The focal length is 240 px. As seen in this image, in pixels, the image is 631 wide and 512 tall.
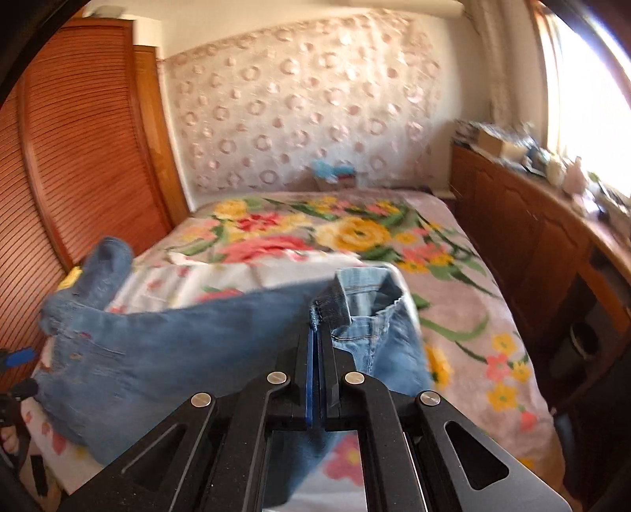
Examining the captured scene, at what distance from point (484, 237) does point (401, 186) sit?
81.1cm

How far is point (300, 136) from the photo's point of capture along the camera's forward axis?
1670 millimetres

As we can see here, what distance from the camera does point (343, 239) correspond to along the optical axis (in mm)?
912

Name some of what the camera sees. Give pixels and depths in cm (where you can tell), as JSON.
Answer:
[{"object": "bed", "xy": [355, 236], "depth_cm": 91.9}, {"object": "slatted wooden wardrobe", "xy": [79, 157]}]

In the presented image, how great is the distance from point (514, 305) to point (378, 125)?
1532 millimetres

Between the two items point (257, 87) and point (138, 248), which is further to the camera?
point (257, 87)

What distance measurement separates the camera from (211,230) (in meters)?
1.09

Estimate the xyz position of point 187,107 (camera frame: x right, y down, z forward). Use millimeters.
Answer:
(-1045, -1406, 1498)

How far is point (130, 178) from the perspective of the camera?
859 millimetres

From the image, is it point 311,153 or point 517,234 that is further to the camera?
point 311,153

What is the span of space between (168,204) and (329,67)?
1474 millimetres

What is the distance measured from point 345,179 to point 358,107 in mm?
590

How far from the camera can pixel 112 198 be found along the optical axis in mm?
760

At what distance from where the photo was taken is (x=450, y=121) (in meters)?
1.40

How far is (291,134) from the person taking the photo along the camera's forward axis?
166.2cm

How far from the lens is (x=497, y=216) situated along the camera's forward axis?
1.09m

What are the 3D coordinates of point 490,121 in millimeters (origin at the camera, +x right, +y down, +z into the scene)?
(1352, -1146, 1185)
